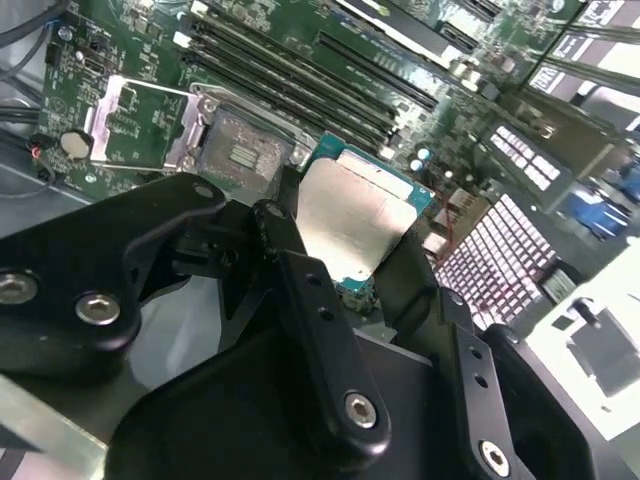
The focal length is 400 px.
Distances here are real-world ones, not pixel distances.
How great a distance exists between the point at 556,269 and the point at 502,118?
127mm

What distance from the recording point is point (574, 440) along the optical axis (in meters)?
0.09

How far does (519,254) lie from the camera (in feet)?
0.73

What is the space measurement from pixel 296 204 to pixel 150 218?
5.2cm

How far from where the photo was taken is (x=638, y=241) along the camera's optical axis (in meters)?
0.15

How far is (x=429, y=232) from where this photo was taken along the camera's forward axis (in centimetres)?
29.3

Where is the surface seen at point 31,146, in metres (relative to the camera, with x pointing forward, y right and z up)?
(0.277, -0.203, 0.064)

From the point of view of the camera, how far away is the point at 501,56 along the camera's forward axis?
25.2 cm

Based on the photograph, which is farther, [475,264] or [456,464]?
[475,264]

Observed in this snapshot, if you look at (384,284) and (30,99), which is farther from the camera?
(30,99)

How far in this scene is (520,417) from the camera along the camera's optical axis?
9.7cm

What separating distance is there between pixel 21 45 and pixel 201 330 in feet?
0.77

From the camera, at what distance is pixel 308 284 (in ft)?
0.28

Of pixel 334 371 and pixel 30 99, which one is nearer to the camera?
pixel 334 371

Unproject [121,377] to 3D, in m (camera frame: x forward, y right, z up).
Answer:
(0.063, -0.032, -0.023)

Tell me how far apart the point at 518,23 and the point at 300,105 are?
0.479 feet

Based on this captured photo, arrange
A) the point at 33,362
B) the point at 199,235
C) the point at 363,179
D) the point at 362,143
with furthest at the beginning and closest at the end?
1. the point at 362,143
2. the point at 363,179
3. the point at 199,235
4. the point at 33,362

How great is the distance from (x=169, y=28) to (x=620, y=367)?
347mm

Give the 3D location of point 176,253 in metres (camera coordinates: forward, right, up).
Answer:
(0.100, -0.036, -0.004)

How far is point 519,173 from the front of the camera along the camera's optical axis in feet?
0.73

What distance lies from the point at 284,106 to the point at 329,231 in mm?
156

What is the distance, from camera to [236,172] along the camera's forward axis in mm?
298

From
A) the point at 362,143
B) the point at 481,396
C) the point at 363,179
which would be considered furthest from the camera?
the point at 362,143
